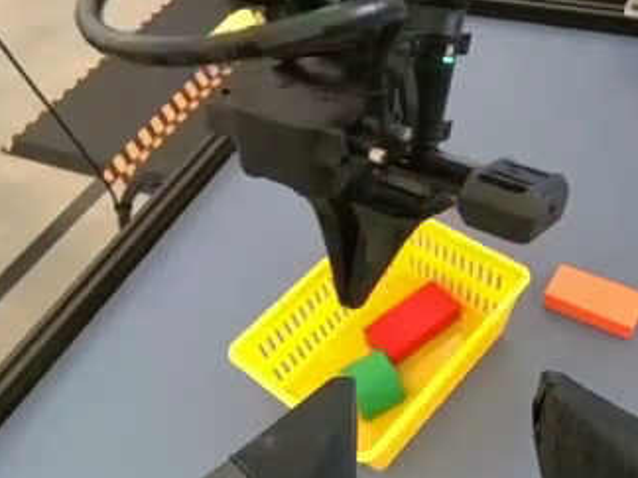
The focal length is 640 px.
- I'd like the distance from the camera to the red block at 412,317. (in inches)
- Approx. 16.6 in
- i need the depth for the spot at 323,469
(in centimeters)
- Approx. 7.2 cm
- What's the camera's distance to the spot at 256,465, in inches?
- Approx. 2.8 in
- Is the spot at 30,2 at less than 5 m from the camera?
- Yes
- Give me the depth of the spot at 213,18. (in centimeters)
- Approx. 257.7 cm
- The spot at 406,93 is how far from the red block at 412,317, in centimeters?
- Approx. 19.6 cm
